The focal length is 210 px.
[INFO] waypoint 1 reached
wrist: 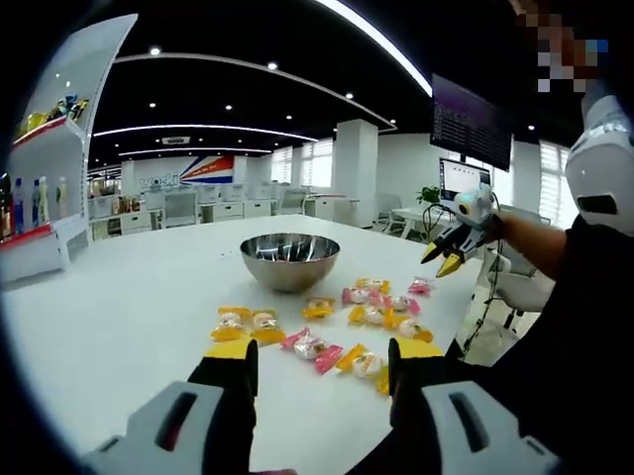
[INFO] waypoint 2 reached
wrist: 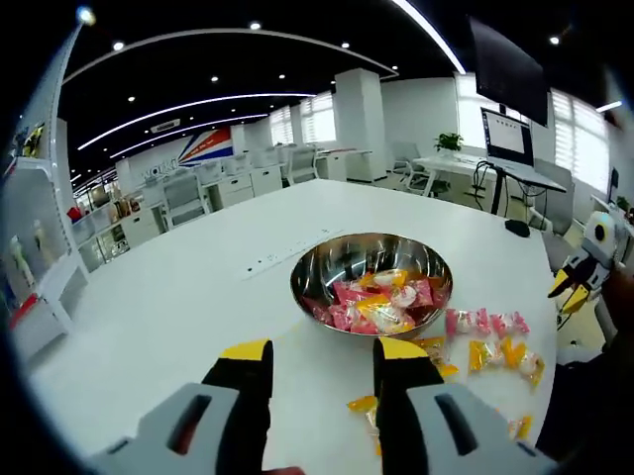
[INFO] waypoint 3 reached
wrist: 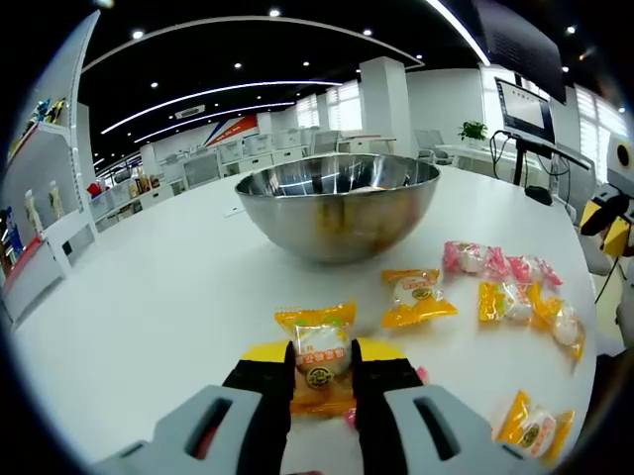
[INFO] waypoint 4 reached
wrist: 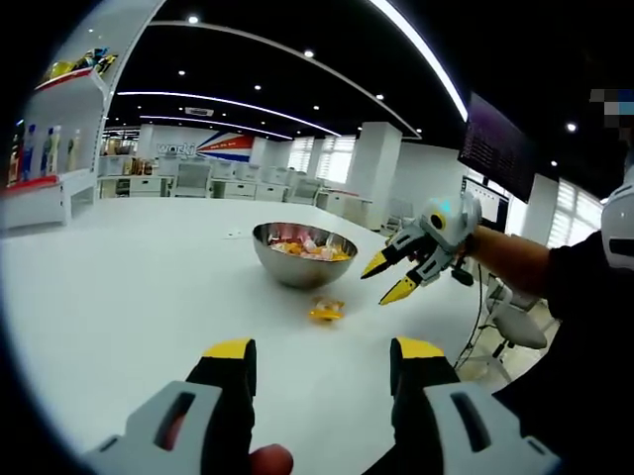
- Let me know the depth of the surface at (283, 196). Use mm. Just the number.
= 2797
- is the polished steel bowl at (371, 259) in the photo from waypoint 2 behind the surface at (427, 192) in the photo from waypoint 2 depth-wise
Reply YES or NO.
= NO
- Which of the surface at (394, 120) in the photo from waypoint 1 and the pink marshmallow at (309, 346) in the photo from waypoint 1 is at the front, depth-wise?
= pink marshmallow at (309, 346) in the photo from waypoint 1
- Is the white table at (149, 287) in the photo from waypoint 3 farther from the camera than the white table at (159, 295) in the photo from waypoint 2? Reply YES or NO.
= NO
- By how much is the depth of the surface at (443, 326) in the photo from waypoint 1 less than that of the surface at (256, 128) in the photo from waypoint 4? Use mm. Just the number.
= 5438
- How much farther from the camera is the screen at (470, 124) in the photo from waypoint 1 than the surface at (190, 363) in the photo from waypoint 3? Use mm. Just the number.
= 568
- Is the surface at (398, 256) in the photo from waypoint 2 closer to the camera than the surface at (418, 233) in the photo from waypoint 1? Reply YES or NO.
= YES
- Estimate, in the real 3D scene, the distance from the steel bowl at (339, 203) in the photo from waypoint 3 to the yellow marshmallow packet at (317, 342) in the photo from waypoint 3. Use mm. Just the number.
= 78
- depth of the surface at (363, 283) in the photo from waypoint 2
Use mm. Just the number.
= 297
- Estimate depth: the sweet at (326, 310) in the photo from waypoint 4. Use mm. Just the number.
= 307
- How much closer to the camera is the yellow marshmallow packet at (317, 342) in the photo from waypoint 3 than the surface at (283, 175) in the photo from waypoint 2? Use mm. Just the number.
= 2514
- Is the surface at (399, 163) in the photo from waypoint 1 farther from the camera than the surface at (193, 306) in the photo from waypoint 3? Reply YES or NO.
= YES
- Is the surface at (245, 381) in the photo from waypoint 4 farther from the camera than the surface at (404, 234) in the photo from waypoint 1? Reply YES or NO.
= NO
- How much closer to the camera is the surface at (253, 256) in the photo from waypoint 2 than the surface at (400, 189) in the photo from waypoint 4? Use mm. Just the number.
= 4546
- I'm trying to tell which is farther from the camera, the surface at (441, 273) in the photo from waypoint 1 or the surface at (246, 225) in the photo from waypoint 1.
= surface at (246, 225) in the photo from waypoint 1
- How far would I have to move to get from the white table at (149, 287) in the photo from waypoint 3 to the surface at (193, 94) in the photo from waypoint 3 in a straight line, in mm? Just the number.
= 5295
